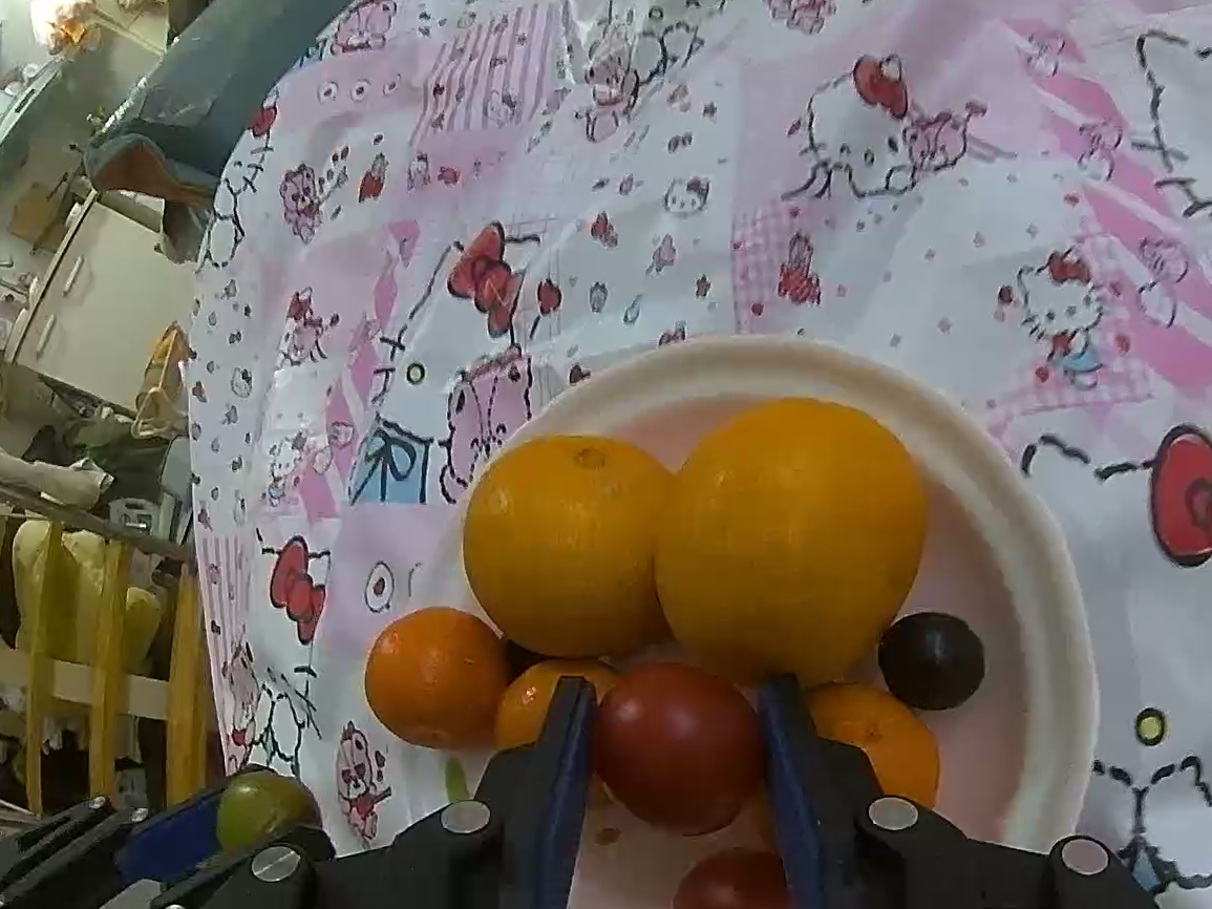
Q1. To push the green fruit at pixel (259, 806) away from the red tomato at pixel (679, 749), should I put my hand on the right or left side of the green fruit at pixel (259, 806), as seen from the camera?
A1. Right.

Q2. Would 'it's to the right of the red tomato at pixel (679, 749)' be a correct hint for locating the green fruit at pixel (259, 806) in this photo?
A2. No.

